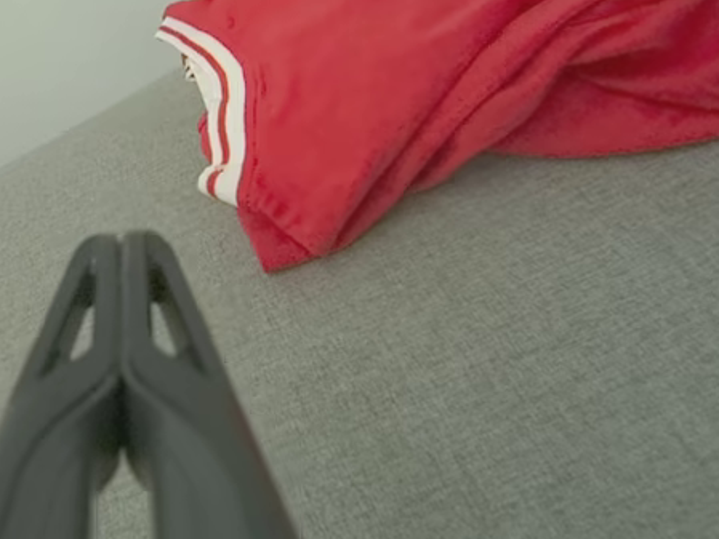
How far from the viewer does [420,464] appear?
25.4 cm

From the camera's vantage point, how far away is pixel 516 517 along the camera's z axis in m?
0.24

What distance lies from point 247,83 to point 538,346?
0.15 metres

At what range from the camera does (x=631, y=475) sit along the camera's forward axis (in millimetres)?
241

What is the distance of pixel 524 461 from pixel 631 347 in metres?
0.05

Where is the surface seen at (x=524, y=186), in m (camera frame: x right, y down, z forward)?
(0.056, -0.030, 0.311)

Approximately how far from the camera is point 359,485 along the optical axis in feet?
0.83

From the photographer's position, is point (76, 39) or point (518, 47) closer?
point (518, 47)

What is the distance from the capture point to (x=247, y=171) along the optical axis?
1.001ft

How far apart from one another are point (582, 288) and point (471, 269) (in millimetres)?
34

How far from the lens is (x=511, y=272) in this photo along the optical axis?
0.29 metres

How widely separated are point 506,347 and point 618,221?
5.8 cm

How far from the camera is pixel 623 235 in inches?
11.29

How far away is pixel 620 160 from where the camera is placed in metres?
0.31

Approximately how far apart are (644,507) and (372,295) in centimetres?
10.3

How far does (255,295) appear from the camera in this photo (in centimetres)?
31.2

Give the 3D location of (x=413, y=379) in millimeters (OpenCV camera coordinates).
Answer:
(16, 34, 271)

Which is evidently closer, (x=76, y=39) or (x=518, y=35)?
(x=518, y=35)

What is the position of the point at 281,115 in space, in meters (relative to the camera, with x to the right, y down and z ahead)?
(-0.028, -0.059, 0.307)

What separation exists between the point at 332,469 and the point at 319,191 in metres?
0.10
